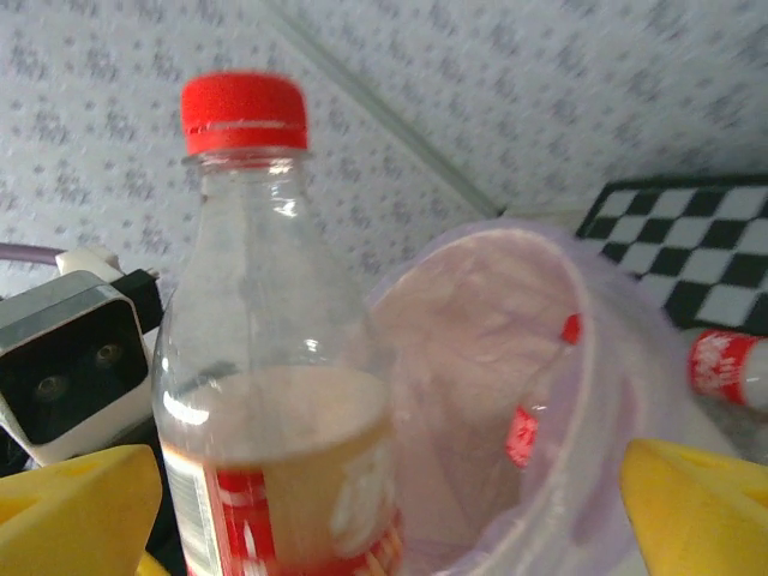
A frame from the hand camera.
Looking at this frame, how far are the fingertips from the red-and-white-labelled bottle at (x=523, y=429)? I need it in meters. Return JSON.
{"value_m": 0.318}
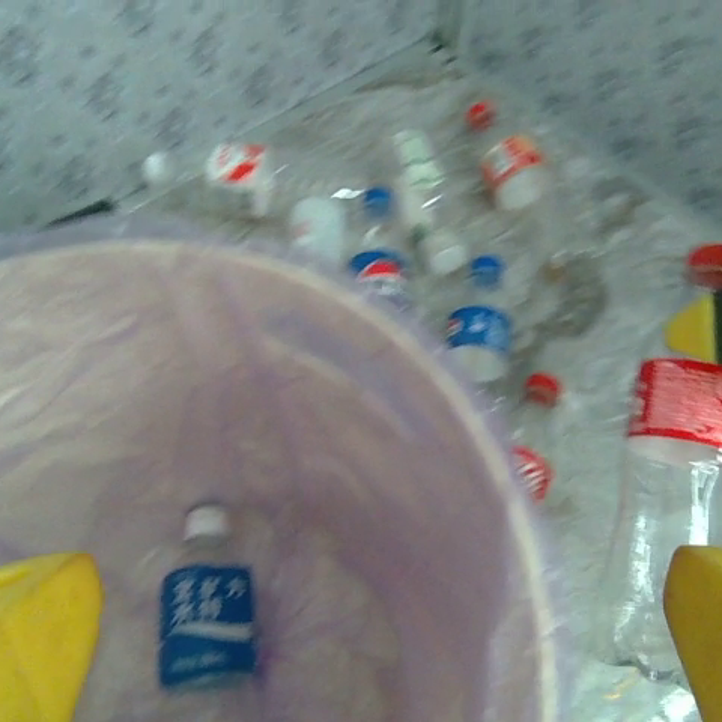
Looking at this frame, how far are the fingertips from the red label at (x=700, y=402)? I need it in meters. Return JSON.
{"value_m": 0.263}
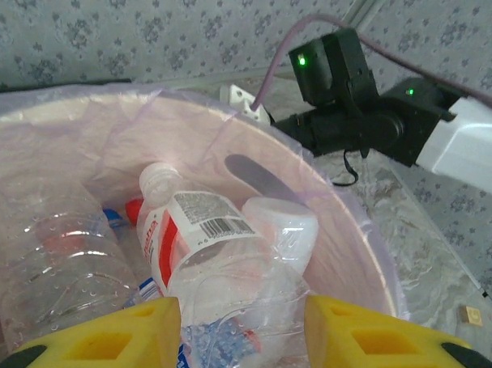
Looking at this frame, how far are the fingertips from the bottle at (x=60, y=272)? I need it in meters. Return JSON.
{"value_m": 0.117}
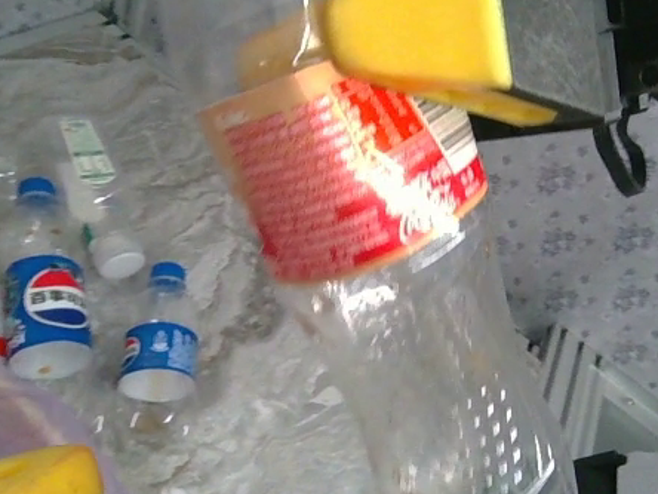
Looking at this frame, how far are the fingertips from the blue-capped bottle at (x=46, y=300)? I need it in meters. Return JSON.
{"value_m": 0.414}
